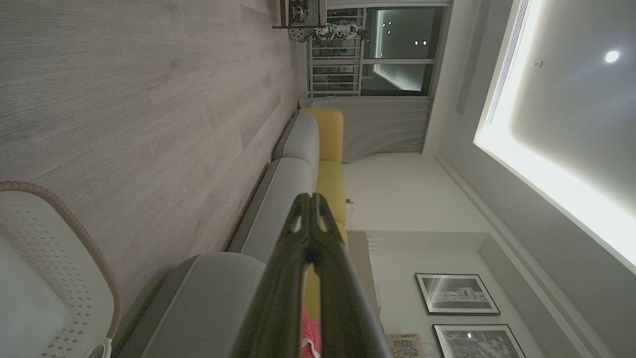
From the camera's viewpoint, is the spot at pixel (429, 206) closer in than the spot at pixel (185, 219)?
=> No.
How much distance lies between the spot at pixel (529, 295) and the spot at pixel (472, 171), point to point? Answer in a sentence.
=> Measured point to point, the spot at pixel (529, 295) and the spot at pixel (472, 171) are 1.76 meters apart.
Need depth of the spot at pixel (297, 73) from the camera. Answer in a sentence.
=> The spot at pixel (297, 73) lies at roughly 3.60 meters from the camera.
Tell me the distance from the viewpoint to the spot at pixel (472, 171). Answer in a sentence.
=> As far as I can tell, the spot at pixel (472, 171) is 3.37 meters from the camera.
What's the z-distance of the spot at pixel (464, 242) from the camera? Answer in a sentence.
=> The z-distance from the camera to the spot at pixel (464, 242) is 2.66 meters.
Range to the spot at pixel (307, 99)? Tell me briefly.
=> The depth of the spot at pixel (307, 99) is 3.80 meters.
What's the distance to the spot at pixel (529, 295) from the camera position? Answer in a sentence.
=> The camera is separated from the spot at pixel (529, 295) by 2.02 meters.
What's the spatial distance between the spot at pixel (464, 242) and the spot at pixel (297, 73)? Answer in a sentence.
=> A straight line from the spot at pixel (464, 242) to the spot at pixel (297, 73) would be 3.10 meters long.
